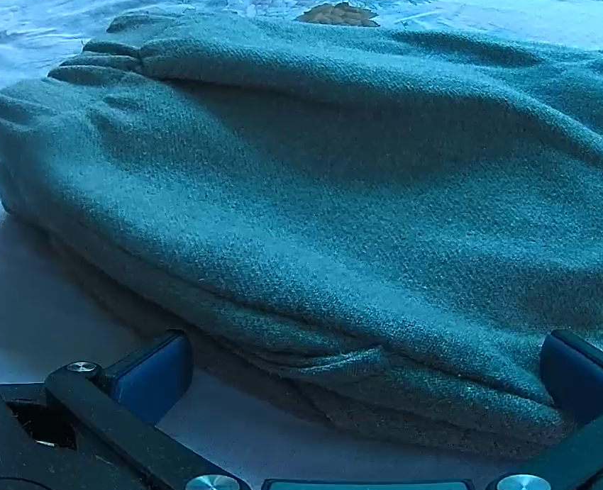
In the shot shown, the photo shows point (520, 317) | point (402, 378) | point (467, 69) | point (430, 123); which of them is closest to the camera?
point (402, 378)

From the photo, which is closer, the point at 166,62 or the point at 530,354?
the point at 530,354

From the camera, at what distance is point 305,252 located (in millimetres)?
163

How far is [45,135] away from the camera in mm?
184

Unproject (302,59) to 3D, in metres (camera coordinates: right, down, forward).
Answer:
(-0.001, -0.081, 0.224)

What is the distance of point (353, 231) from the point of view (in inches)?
6.96

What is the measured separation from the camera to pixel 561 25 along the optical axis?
1.085 feet

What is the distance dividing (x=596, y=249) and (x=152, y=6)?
1.232 feet

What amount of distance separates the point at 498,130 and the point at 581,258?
0.07 meters

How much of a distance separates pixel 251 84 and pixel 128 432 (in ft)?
0.57

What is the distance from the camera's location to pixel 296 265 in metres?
0.15

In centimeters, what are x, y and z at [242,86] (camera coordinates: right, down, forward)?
(-2.7, -6.8, 22.3)

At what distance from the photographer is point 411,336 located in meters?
0.13

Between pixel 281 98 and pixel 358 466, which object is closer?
pixel 358 466

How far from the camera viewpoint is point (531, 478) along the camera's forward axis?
0.205 ft

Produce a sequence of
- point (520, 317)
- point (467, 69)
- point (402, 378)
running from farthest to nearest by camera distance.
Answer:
point (467, 69)
point (520, 317)
point (402, 378)

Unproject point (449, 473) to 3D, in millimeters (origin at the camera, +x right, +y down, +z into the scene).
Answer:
(37, 60, 126)

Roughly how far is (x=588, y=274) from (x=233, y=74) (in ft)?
0.54

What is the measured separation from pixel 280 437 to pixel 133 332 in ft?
0.20

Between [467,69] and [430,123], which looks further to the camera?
[467,69]

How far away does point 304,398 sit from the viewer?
5.64 inches

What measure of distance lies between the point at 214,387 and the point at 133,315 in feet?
0.13

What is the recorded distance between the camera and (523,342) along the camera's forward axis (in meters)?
0.14
